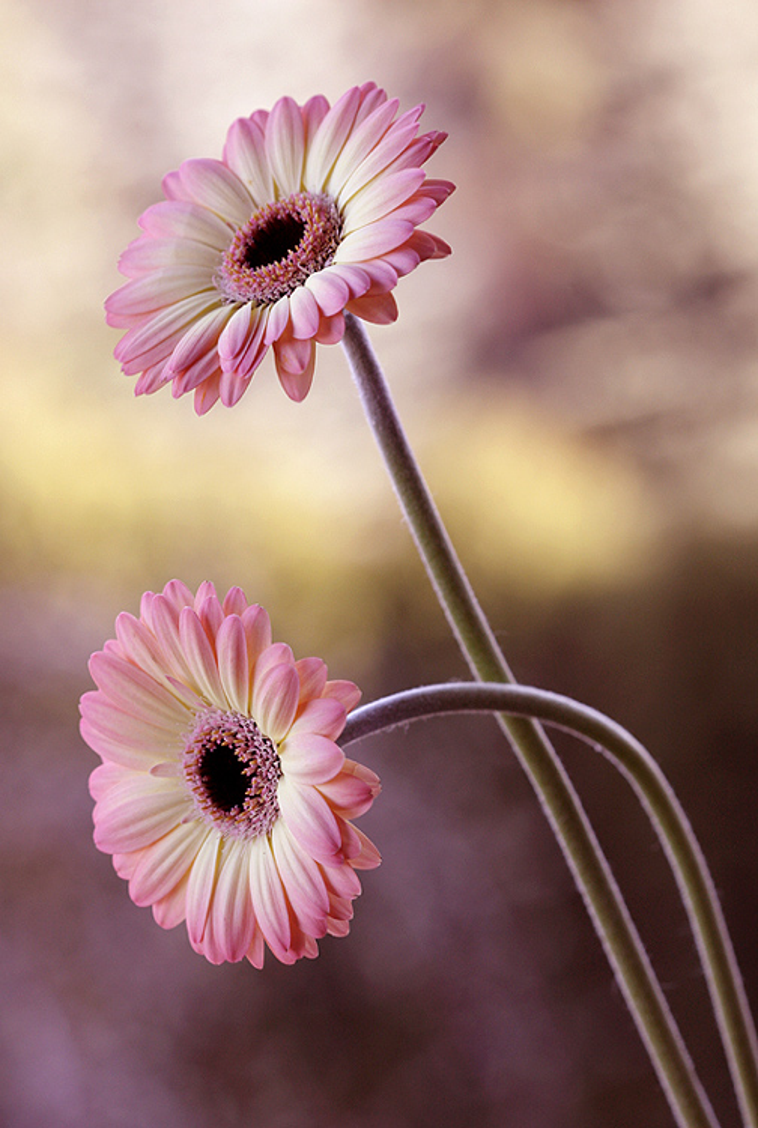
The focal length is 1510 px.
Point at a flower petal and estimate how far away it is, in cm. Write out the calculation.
Pixel: (230, 907)
Endpoints: (221, 963), (238, 841)
Span in the image = √((238 − 221)² + (963 − 841)²) = 123 px
Actual span ≈ 2.7 cm
Distance from the camera = focal length × actual span ÷ span in the image = 1510 × 2.7 ÷ 123 = 33.1 cm
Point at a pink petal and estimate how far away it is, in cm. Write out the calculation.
Pixel: (269, 898)
Endpoints: (257, 838), (280, 958)
Span in the image = √((280 − 257)² + (958 − 838)²) = 122 px
Actual span ≈ 2.6 cm
Distance from the camera = focal length × actual span ÷ span in the image = 1510 × 2.6 ÷ 122 = 32.2 cm
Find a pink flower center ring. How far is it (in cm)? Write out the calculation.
Pixel: (233, 773)
Endpoints: (211, 709), (254, 836)
Span in the image = √((254 − 211)² + (836 − 709)²) = 134 px
Actual span ≈ 3.0 cm
Distance from the camera = focal length × actual span ÷ span in the image = 1510 × 3.0 ÷ 134 = 33.8 cm
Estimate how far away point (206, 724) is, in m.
0.347
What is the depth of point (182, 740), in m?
0.352
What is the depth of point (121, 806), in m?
0.345
